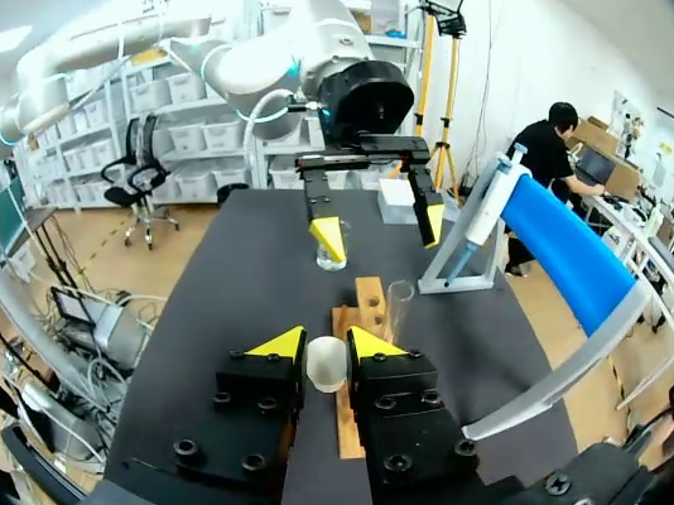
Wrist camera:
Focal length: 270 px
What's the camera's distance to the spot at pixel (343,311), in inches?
16.4 in from the camera.
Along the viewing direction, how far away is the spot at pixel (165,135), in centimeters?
169.3 cm, roughly.
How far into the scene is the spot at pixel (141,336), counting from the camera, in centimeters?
The depth is 98.9 cm.
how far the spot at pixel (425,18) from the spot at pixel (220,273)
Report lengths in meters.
It's about 1.871 m.
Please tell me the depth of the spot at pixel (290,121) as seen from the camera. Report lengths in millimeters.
381 mm from the camera.
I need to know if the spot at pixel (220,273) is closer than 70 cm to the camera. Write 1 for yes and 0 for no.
1
